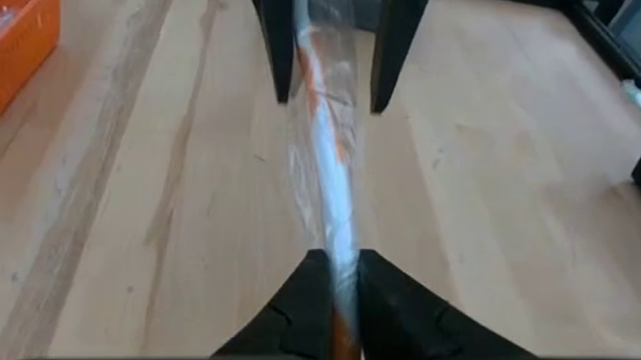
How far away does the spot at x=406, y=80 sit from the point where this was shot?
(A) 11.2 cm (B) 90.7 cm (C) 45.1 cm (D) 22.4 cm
(C)

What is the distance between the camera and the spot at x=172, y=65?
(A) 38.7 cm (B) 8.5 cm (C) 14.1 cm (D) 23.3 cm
(A)

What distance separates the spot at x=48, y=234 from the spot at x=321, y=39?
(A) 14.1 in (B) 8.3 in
(B)

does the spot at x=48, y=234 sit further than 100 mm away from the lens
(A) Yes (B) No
(A)

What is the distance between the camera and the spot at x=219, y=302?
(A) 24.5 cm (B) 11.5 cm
(A)

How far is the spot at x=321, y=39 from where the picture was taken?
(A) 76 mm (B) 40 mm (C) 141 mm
(C)

